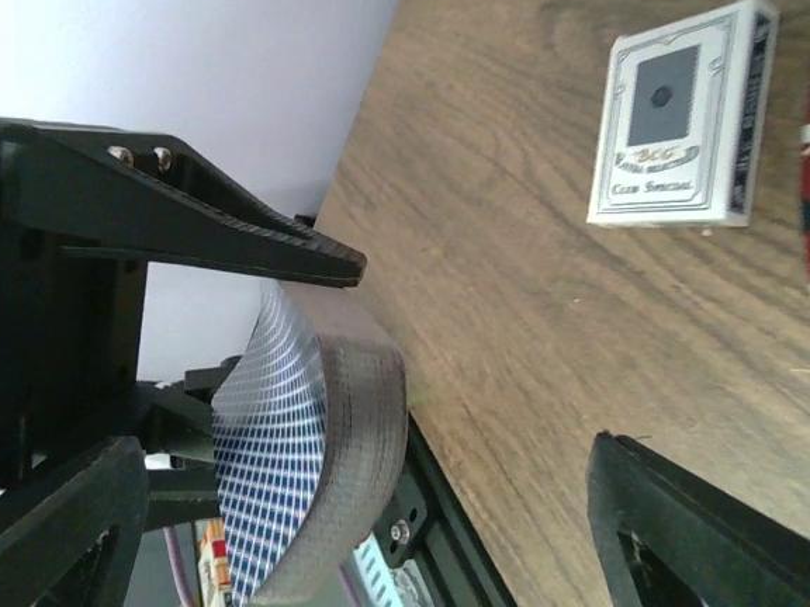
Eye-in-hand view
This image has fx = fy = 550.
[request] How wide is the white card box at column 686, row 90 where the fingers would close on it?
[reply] 2.6 in
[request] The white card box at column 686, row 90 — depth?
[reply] 9.1 in
